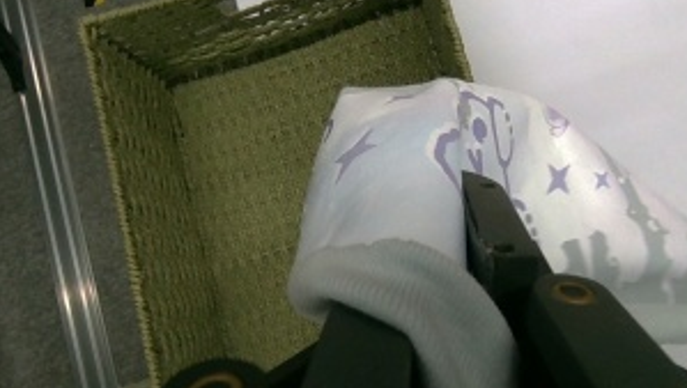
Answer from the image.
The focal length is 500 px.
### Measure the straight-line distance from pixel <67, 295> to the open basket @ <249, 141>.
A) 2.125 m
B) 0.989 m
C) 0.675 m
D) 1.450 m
B) 0.989 m

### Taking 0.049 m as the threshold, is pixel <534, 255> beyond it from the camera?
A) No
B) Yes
B) Yes

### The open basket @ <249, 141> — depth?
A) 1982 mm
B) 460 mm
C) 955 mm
B) 460 mm

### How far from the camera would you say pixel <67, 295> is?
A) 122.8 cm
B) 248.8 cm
A) 122.8 cm

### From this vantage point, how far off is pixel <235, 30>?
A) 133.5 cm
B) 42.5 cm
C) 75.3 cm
B) 42.5 cm

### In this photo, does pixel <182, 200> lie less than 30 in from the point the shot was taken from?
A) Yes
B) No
A) Yes

